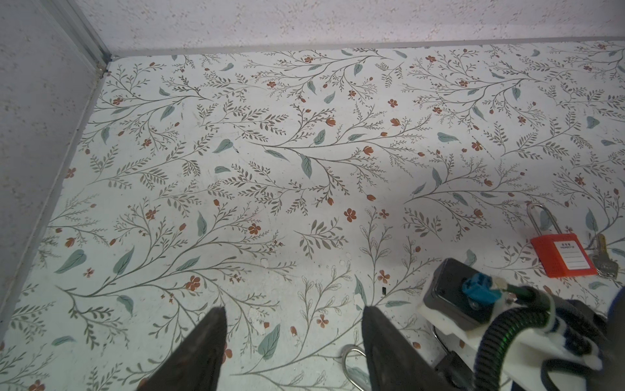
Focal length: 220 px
Input: how far between the surface at 408,310 and the surface at 126,345
Output: 12.0 inches
Input: how far between the surface at 358,368 and the surface at 450,176
Output: 10.5 inches
Input: how far between the surface at 532,276 and the surface at 420,327
Output: 6.2 inches
Input: How far back from the lens is the surface at 358,368?
Output: 8.8 inches
Input: Estimate the camera's range to the surface at 95,330.
Output: 9.2 inches
